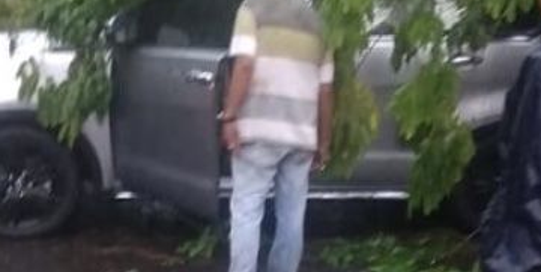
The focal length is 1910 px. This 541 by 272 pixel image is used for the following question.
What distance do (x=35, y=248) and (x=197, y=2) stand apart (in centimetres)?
158

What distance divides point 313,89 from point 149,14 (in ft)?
6.64

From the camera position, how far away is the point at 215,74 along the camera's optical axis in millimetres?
8989

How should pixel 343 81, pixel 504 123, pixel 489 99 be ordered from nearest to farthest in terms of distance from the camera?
pixel 504 123
pixel 343 81
pixel 489 99

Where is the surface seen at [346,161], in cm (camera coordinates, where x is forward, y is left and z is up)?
(857, -34, -11)

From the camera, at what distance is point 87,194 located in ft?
34.5

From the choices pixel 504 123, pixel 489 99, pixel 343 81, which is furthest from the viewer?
pixel 489 99

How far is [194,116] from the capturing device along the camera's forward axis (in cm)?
952

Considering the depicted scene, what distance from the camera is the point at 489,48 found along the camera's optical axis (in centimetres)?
990

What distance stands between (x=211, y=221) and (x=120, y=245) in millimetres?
590

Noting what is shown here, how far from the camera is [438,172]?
842 centimetres

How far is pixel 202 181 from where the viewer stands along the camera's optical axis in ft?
30.8

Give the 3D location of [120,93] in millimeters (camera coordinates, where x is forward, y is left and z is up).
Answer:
(10015, 781, 220)

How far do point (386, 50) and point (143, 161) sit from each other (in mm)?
1401

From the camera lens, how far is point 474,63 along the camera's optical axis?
9439mm

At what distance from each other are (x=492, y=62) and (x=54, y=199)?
97.1 inches

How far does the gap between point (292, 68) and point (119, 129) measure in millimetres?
2127

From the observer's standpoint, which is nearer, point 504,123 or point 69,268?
point 504,123

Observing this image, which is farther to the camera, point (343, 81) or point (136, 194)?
point (136, 194)

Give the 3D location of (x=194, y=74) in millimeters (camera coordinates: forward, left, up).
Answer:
(9524, 377, 307)

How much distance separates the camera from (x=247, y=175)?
8.27 metres

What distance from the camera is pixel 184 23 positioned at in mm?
10025

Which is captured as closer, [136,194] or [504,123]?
[504,123]
